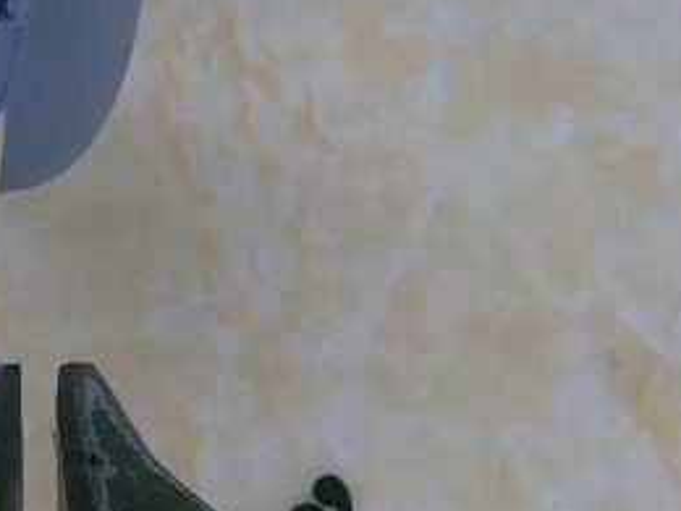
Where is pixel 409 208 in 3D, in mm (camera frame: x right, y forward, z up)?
(25, 474, 19)

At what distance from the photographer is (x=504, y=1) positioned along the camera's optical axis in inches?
19.93

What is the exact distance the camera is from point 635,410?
1.648 ft

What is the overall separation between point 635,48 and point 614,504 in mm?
193

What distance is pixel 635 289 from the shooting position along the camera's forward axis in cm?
51.1

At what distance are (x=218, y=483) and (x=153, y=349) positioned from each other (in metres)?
0.055

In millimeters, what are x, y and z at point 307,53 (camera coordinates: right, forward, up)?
(-15, 466, 81)

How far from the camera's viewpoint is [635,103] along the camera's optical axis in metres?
0.525

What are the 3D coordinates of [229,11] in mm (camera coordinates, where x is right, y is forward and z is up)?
(-46, 455, 98)

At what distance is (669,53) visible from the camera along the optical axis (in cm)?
53.5

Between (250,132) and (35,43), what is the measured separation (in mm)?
269

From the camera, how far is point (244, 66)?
0.454 meters

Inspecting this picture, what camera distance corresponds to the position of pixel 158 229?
0.430 m

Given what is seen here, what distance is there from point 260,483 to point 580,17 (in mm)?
244

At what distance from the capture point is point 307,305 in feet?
1.478

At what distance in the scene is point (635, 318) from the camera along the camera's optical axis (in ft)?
1.669

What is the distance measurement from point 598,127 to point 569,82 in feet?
0.073
